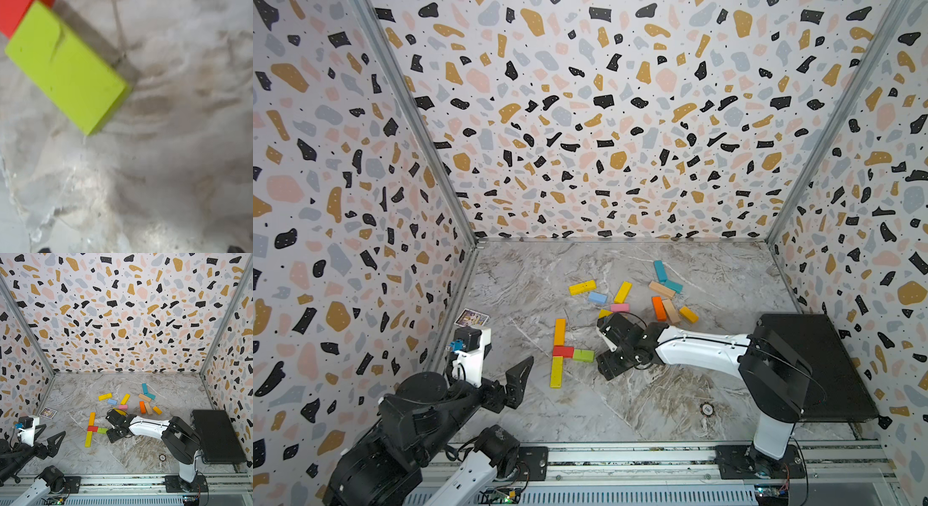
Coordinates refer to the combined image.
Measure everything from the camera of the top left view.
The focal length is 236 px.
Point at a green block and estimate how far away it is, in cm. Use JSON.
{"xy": [66, 67], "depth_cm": 11.3}
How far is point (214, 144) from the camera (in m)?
0.116
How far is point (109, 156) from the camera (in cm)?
12.8
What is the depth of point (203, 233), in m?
0.121
